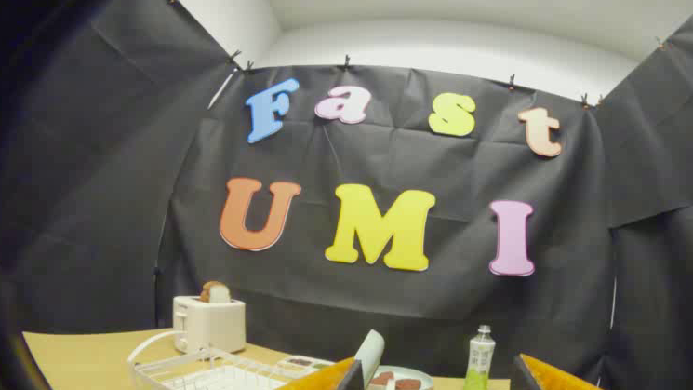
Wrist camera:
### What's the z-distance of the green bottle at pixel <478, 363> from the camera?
500 millimetres

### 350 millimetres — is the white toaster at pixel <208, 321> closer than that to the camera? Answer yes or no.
no

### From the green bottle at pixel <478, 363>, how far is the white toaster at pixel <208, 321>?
650 millimetres

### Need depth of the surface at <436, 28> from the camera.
1476 millimetres

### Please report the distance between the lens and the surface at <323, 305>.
922 millimetres

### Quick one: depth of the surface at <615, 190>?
786 millimetres

